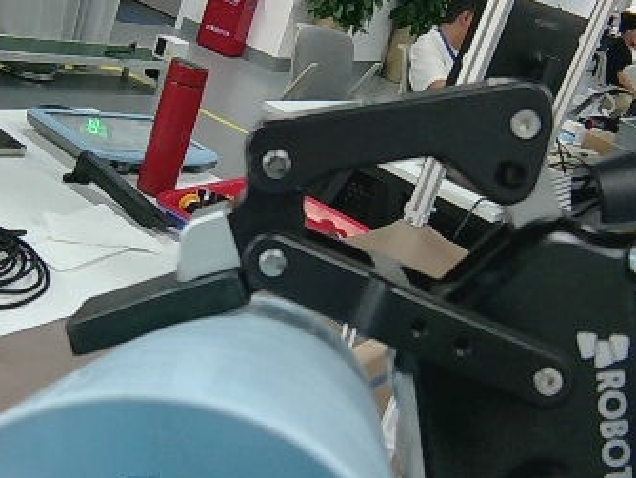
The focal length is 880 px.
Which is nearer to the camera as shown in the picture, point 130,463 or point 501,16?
point 130,463

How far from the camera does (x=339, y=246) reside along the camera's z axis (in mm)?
188

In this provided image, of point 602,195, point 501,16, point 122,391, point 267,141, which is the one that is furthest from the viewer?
point 501,16

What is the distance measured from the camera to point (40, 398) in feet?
0.468

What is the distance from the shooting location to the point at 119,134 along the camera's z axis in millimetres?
1530

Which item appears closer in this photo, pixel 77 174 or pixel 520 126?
pixel 520 126

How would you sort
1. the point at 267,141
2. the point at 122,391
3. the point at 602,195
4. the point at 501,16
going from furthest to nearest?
the point at 501,16, the point at 602,195, the point at 267,141, the point at 122,391

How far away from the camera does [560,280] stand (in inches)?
7.01

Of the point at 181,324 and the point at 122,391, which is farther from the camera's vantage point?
the point at 181,324

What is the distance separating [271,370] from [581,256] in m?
0.069

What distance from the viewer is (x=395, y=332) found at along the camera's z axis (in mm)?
173

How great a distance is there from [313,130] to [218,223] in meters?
0.027

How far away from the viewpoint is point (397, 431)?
18.8 cm

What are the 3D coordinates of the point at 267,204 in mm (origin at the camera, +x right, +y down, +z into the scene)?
(-10, -7, 175)

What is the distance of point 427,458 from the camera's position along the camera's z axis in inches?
7.27

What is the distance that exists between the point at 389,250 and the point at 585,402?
1.127m

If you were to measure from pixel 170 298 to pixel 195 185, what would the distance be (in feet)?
4.253

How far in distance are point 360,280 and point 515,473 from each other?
0.052 metres

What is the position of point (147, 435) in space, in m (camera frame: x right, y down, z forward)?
(-0.034, 0.040, 0.179)

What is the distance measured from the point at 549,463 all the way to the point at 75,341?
0.324 feet

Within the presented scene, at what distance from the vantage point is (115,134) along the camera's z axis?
1526 millimetres

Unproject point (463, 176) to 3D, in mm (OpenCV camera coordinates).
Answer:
(29, -13, 177)

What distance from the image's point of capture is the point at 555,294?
0.179 metres
